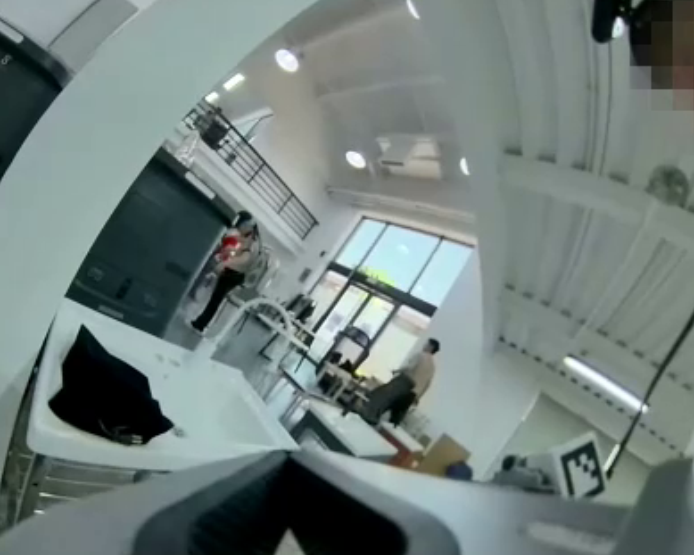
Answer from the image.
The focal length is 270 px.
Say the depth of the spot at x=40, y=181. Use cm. 28.8cm
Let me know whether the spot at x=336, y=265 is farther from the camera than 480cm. yes
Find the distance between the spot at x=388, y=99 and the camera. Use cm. 498.0cm
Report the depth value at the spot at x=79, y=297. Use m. 0.637m
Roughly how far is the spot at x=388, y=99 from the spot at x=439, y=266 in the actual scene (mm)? 3559mm
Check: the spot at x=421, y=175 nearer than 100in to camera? no
